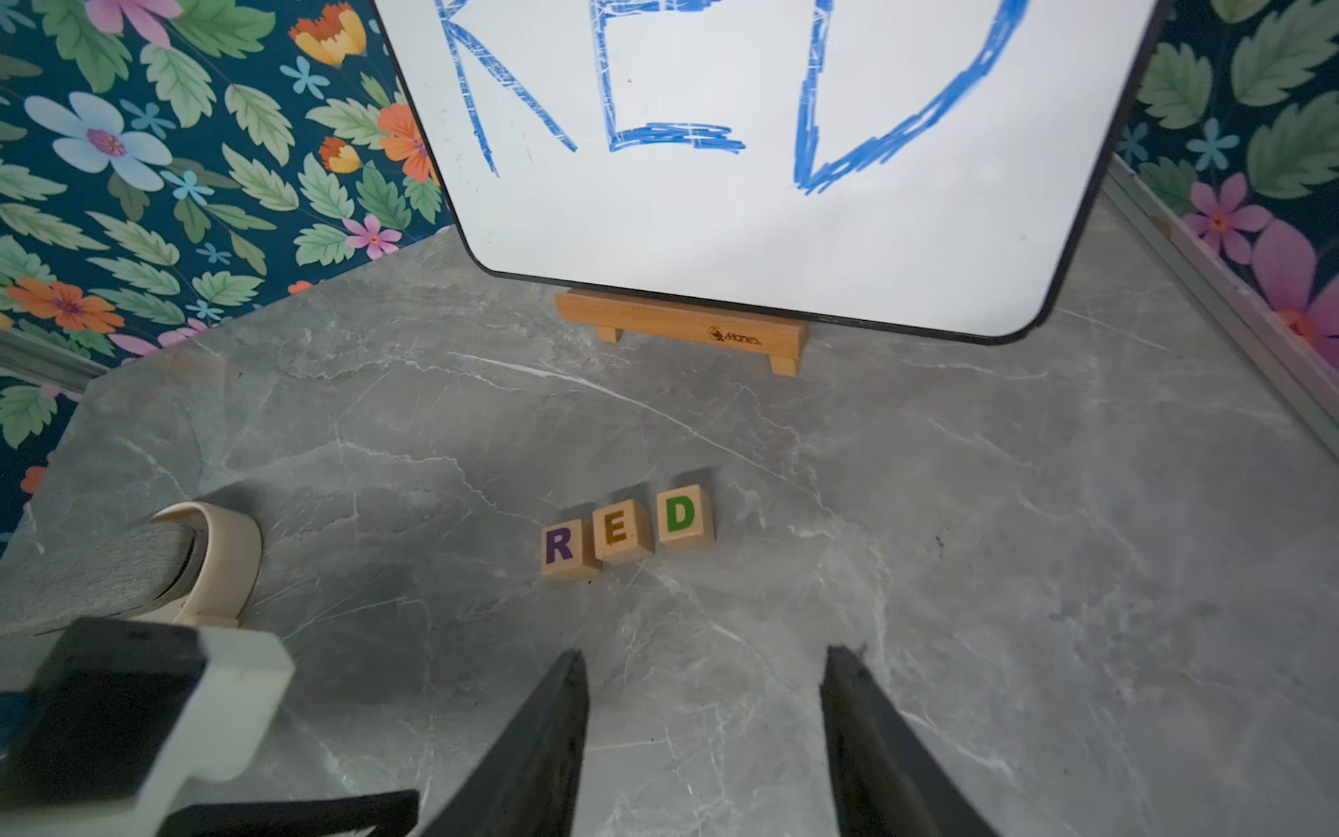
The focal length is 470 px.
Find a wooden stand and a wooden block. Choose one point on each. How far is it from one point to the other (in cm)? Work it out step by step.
Wooden stand: at (750, 333), depth ≈ 30.6 cm
Wooden block: at (685, 524), depth ≈ 29.4 cm
Difference across the image ≈ 12.1 cm
Depth difference = 30.6 - 29.4 = 1.2 cm
Total distance = sqrt(difference across the image^2 + depth difference^2) = sqrt(12.1^2 + 1.2^2) = 12.2 cm
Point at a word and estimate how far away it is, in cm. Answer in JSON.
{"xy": [694, 134], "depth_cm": 26.6}
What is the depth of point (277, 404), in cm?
50.0
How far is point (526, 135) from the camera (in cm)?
31.1
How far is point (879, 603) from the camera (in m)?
0.270
